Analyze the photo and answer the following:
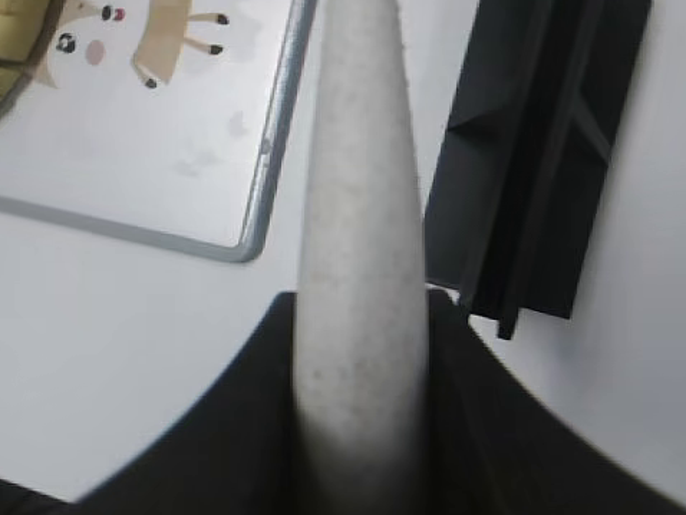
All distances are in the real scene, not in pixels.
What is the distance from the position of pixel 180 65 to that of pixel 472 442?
0.330 meters

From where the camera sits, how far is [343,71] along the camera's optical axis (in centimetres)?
10.8

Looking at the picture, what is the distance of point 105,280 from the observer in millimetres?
388

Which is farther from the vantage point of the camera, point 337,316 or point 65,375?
point 65,375

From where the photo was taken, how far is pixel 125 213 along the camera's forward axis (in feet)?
1.241

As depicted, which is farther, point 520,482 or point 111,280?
point 111,280

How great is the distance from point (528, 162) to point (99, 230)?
0.248 m

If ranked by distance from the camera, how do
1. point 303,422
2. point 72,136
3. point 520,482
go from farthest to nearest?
point 72,136, point 303,422, point 520,482

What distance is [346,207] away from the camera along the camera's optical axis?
9.6cm

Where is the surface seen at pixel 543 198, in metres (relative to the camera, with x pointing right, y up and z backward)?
(0.064, 0.019, -0.221)

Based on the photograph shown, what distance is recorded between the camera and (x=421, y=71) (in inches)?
13.58

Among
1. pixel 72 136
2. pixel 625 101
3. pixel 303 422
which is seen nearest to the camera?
pixel 303 422

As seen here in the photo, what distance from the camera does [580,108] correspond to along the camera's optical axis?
9.32 inches

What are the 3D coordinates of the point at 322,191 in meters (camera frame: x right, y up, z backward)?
(-0.003, 0.009, -0.099)

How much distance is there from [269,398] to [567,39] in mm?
167

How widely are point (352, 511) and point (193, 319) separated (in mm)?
303

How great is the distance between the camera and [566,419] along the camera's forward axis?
1.119 ft

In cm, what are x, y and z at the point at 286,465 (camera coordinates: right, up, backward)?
(-0.6, -2.4, -8.4)

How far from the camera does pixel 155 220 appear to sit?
1.230ft

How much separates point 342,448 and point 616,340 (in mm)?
279

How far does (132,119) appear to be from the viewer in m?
0.374

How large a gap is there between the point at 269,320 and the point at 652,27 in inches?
11.44
